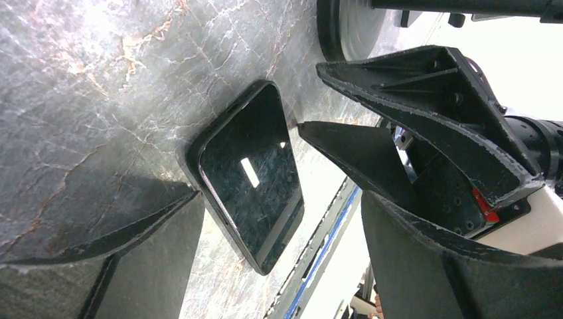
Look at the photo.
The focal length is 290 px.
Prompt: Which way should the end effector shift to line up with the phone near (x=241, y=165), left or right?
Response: Going by the photo, left.

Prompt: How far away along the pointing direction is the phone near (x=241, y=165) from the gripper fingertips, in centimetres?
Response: That'd be 2.1 cm.

